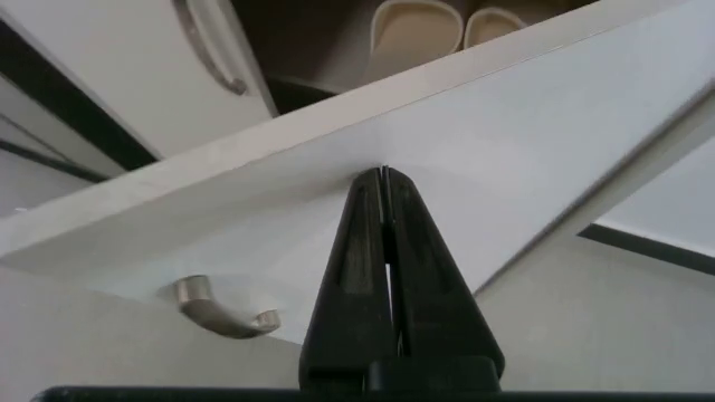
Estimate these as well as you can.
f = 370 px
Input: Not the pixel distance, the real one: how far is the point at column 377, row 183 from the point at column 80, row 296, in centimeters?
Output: 115.4
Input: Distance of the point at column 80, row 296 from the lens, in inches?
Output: 38.3
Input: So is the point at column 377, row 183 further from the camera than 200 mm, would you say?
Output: no
